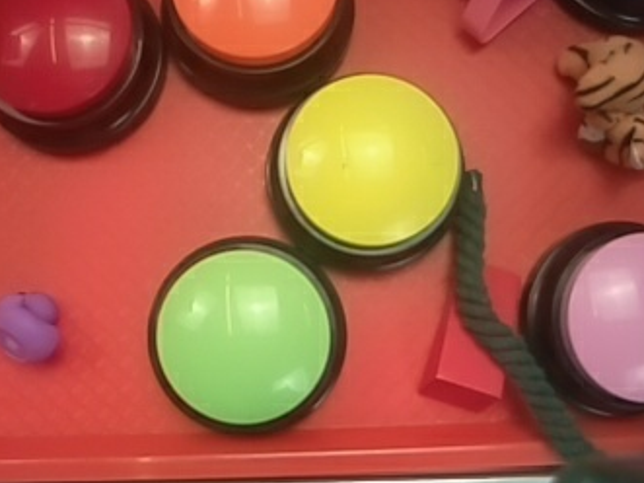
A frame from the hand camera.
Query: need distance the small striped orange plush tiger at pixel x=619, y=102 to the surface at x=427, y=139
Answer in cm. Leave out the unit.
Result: 8.0
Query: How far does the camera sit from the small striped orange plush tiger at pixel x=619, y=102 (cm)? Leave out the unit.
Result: 27.2
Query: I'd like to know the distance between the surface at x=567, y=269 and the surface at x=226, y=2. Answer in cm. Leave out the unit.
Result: 18.7
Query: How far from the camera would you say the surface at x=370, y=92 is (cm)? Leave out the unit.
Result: 28.8
